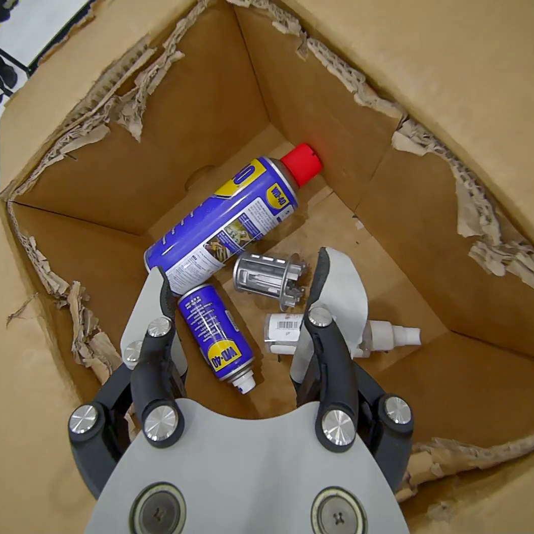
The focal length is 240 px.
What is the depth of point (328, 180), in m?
0.252
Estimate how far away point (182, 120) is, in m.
0.215
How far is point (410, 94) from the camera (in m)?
0.095
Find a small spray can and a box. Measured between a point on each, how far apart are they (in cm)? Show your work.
Small spray can: pixel (217, 332), depth ≈ 24.4 cm
Box: pixel (304, 102), depth ≈ 17.3 cm
Offset in the image plane ≈ 20.1 cm
Depth offset = 24.4 - 17.3 = 7.1 cm
Distance = √(offset in the image plane² + depth offset²) = √(20.1² + 7.1²) = 21.3 cm
